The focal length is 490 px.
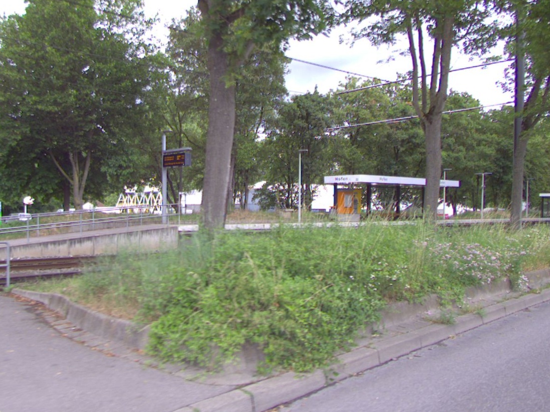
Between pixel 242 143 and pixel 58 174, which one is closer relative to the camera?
pixel 58 174

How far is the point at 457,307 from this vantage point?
792 cm

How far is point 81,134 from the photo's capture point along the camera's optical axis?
76.3 feet

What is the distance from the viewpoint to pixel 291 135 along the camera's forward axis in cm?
3392

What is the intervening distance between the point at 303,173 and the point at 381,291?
28331mm

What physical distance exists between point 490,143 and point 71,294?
4931 cm

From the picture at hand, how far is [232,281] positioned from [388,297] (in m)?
2.64

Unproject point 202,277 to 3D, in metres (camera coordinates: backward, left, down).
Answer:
(-5.23, 0.78, 0.74)

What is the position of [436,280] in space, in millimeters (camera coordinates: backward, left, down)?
(-8013, -2389, 1093)

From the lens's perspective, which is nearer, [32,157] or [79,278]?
[79,278]

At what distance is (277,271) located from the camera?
18.8 feet

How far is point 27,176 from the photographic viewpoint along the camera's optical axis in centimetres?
2122

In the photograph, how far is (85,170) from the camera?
847 inches

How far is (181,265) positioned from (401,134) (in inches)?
1433

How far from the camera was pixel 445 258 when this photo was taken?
8197mm

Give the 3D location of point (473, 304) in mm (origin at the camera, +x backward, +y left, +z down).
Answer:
(-8025, -2920, 1428)

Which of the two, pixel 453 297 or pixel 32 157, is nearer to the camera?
pixel 453 297

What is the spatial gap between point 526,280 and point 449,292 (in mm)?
3493

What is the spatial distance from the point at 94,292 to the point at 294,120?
3078 centimetres

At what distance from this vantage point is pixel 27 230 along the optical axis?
1581 cm

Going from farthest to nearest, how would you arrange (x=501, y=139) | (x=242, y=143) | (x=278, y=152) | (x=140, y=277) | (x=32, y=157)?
(x=501, y=139) > (x=278, y=152) > (x=242, y=143) > (x=32, y=157) > (x=140, y=277)

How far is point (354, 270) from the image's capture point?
6.65 m

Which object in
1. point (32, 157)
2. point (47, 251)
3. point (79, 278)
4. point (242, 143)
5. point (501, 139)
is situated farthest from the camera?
point (501, 139)
